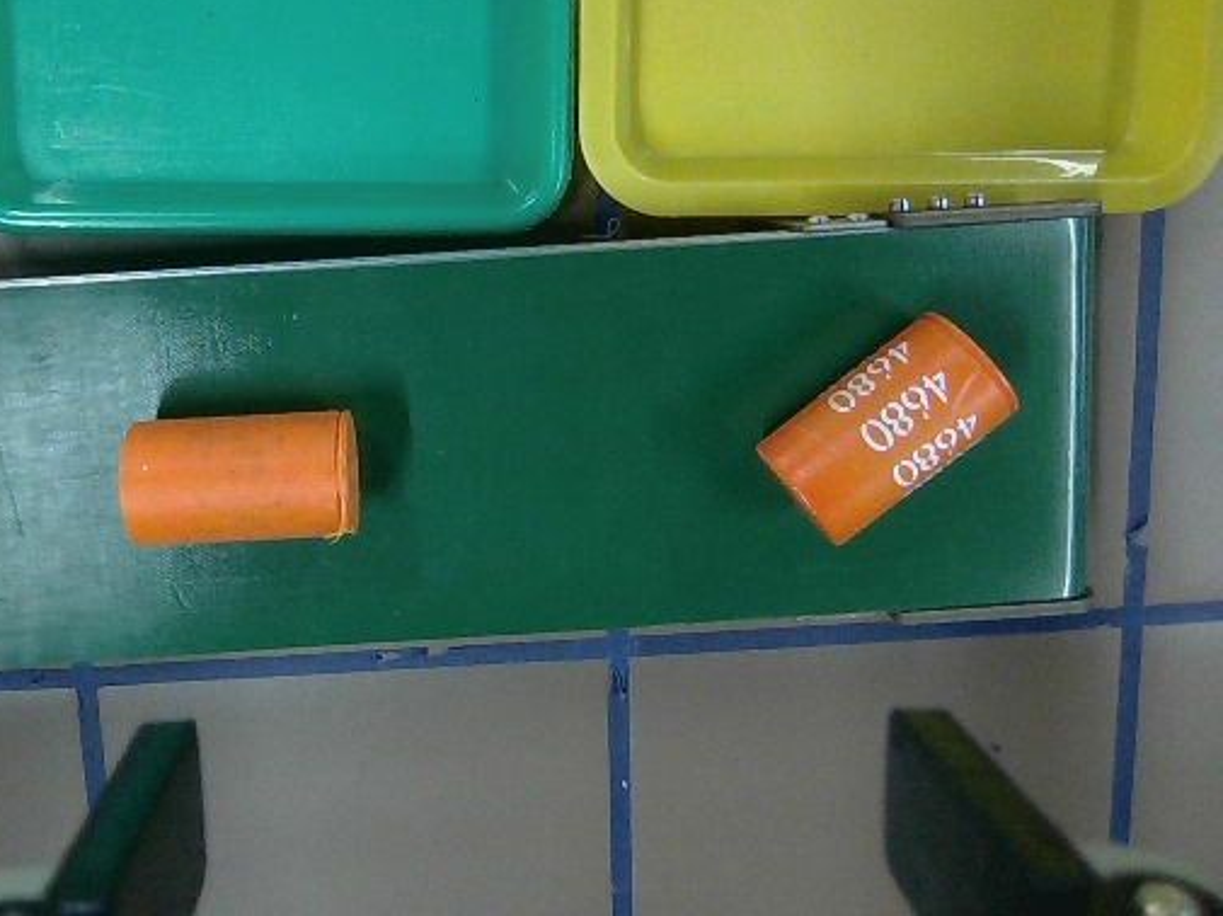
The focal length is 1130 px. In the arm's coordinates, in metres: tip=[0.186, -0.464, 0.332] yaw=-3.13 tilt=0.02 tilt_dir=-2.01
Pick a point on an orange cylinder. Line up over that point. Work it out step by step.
Orange cylinder: pixel (923, 396)
Going straight down, the gripper lands at: (481, 419)
Offset right in the image ≈ 0.159 m
Offset up in the image ≈ 0.008 m
Image right, in the arm's axes = (cos(yaw), sin(yaw)) = (cos(-3.13), sin(-3.13)) = (-1.000, -0.012)
Image up, in the arm's axes = (-sin(yaw), cos(yaw)) = (0.012, -1.000)
Move = offset right * image right + offset up * image up = 0.159 * (-1.000, -0.012) + 0.008 * (0.012, -1.000) = (-0.159, -0.010) m
New position = tip + move = (0.186, -0.464) + (-0.159, -0.010) = (0.027, -0.474) m
Length of the move = sqrt((-0.159)^2 + (-0.010)^2) = 0.159 m
Lined up to begin with (within 0.02 m)? 0.159 >= 0.02, so no
